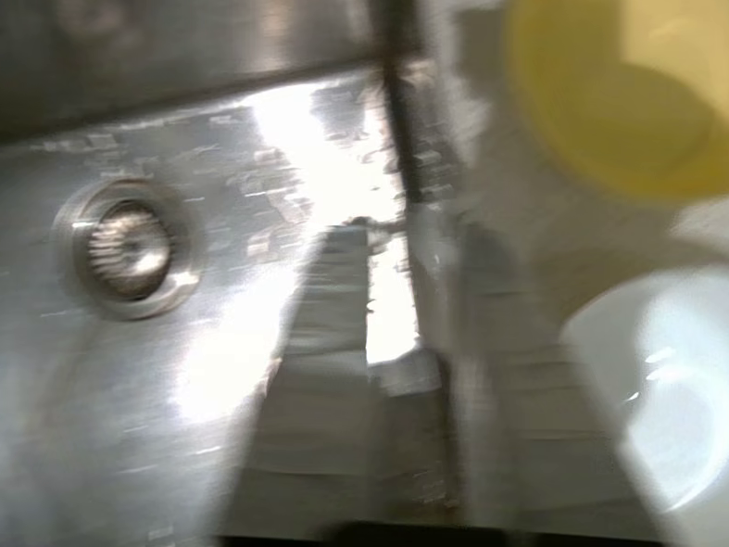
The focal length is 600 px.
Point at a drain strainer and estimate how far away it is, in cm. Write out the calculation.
Pixel: (124, 227)
Opposite edges: (106, 186), (160, 312)
Apparent size = √((160 − 106)² + (312 − 186)²) = 137 px
Actual size ≈ 11.6 cm
Depth = focal length × actual size / apparent size = 600 × 11.6 / 137 = 50.8 cm
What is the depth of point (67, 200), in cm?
50.7
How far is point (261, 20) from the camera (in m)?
0.383
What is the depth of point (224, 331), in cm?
49.7
